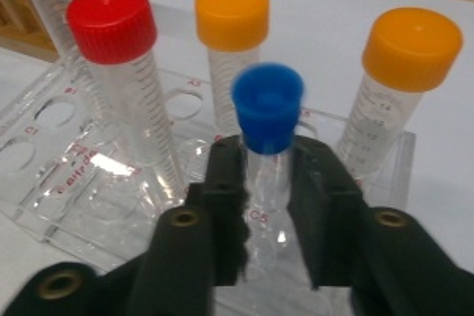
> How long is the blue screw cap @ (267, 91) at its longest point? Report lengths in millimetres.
20
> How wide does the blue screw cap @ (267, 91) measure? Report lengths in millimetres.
13
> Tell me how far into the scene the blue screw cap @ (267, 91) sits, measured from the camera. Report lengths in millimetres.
72
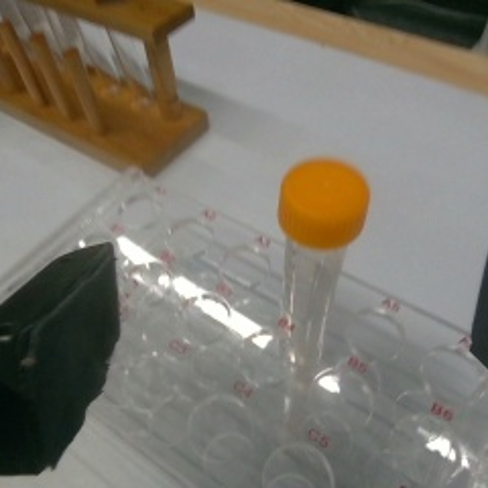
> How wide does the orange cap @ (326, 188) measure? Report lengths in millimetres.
20
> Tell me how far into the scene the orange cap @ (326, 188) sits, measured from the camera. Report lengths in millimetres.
102
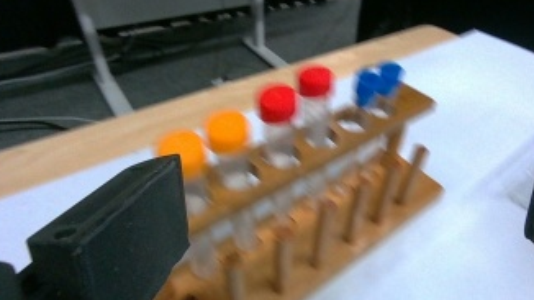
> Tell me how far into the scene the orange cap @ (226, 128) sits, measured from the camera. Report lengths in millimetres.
164
